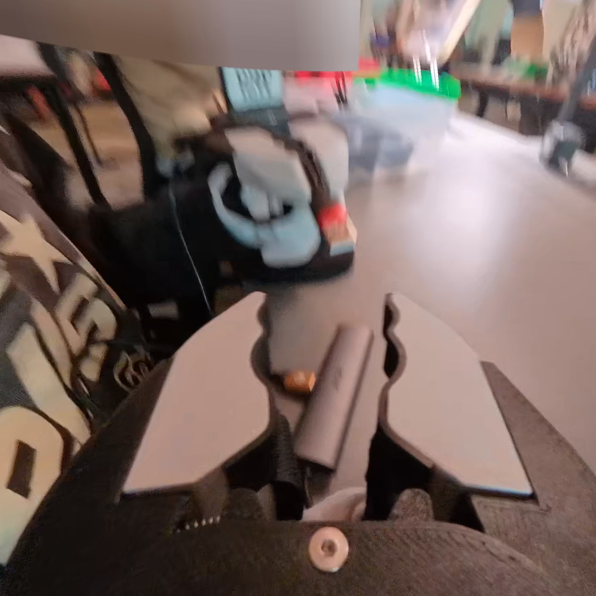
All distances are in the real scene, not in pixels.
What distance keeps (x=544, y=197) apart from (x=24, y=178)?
2.150ft

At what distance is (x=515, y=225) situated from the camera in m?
0.43

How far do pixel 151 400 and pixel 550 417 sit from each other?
240 millimetres

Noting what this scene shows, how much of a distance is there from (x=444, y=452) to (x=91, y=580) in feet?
0.20

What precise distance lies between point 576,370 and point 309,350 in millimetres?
203

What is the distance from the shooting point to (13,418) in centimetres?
15.3

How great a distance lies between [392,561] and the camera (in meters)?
0.04

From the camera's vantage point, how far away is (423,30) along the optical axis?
1.13 metres

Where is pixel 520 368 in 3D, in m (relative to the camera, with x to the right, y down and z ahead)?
(0.168, 0.054, 0.233)

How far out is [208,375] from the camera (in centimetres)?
8.8

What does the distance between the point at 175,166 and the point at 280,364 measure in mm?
201

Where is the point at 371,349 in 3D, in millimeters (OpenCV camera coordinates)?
(58, 41, 249)

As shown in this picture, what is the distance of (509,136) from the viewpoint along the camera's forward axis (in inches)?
33.46

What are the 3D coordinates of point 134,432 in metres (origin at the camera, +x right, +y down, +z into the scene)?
(-0.034, 0.029, 0.073)

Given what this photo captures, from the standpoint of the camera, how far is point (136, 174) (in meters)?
2.57

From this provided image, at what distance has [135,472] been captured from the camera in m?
0.07

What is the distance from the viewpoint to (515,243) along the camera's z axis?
388 mm
